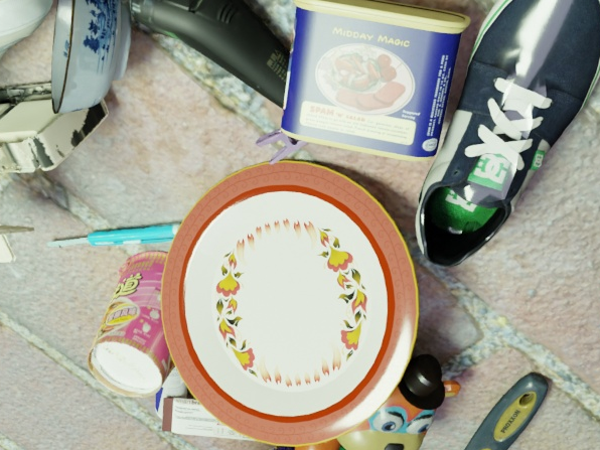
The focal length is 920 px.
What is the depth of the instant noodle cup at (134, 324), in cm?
83.6
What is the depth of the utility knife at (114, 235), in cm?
83.8
